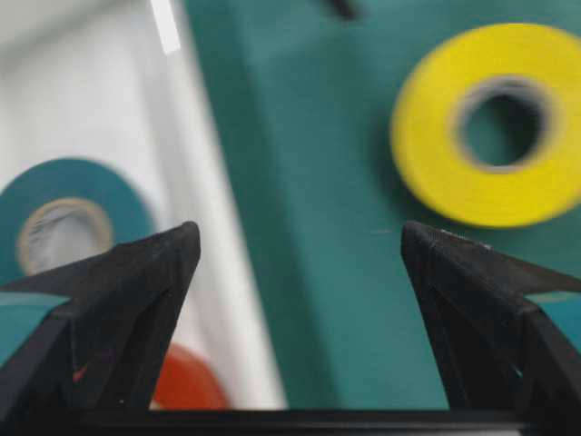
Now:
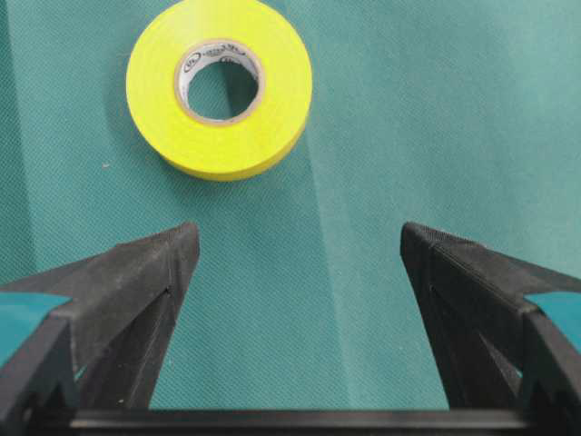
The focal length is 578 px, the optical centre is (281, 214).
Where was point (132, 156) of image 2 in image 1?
[404, 217]
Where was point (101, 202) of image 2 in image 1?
[381, 271]
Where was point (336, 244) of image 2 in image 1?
out of view
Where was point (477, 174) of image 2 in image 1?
out of view
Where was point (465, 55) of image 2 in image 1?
out of view
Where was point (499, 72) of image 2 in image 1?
out of view
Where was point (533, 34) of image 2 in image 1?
out of view
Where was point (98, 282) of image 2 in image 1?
on the gripper
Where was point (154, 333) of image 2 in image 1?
on the gripper
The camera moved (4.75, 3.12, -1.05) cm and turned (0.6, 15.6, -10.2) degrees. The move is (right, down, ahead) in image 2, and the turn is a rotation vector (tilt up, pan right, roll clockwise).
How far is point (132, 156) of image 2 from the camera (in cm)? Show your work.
In image 1: (404, 217)
Lens distortion: small
Corrected for the turn = (404, 217) rotated by (-0.6, -15.6, 10.2) degrees = (243, 230)
Shift in x = 243 - 132 = 111 px
Pixels from centre = 243 - 281 = -38 px
Depth = (focal length * move right - pixels from centre * move ahead) / shift = (578 * 4.75 - (-38) * (-1.05)) / 111 = (2745.5 - 39.9) / 111 = 2705.6 / 111 = 24.4 cm
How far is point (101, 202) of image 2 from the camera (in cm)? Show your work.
In image 1: (381, 271)
Lens distortion: small
Corrected for the turn = (381, 271) rotated by (-0.6, -15.6, 10.2) degrees = (211, 279)
Shift in x = 211 - 101 = 110 px
Pixels from centre = 211 - 281 = -70 px
Depth = (focal length * move right - pixels from centre * move ahead) / shift = (578 * 4.75 - (-70) * (-1.05)) / 110 = (2745.5 - 73.5) / 110 = 2672 / 110 = 24.3 cm
